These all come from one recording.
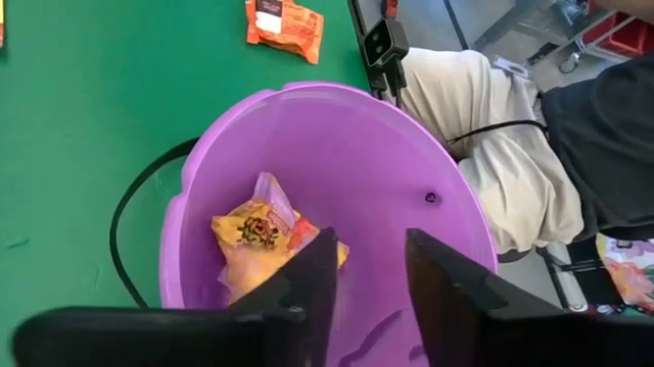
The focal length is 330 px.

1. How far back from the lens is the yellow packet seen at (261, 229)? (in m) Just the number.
0.241
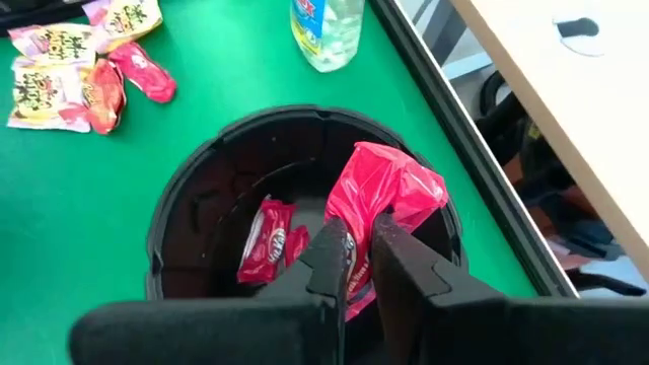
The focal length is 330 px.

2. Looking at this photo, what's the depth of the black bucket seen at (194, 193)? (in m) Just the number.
0.200
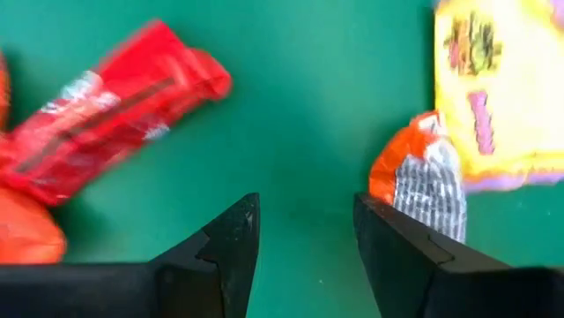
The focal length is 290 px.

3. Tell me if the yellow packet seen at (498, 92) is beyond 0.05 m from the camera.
yes
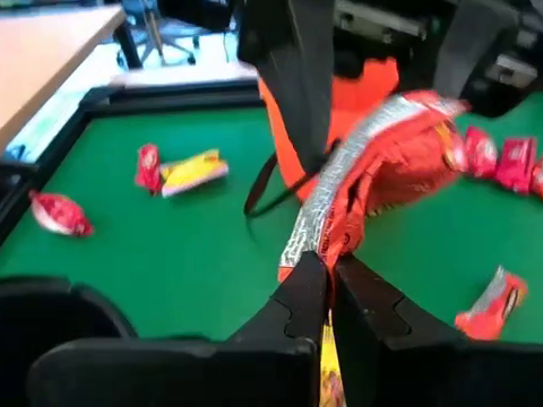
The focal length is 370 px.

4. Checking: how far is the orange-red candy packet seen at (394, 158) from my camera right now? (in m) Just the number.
0.107
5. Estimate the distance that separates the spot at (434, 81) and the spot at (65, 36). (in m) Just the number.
0.941
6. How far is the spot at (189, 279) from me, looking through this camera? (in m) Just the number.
0.345
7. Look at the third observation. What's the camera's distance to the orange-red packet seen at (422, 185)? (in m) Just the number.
0.102
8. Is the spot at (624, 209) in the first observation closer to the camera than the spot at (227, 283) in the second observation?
no
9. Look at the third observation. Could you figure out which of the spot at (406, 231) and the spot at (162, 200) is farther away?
spot at (162, 200)
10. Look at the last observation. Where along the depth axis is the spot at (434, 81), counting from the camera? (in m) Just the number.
0.132
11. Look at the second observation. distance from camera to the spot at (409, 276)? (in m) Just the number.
0.068
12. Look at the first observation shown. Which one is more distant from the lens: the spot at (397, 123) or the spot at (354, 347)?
spot at (354, 347)
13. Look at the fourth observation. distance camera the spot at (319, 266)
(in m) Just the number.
0.093
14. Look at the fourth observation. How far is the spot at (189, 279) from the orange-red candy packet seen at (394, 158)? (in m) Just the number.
0.277
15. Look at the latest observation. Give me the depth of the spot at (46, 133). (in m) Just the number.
0.545
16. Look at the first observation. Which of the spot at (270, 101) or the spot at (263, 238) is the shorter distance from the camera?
spot at (270, 101)
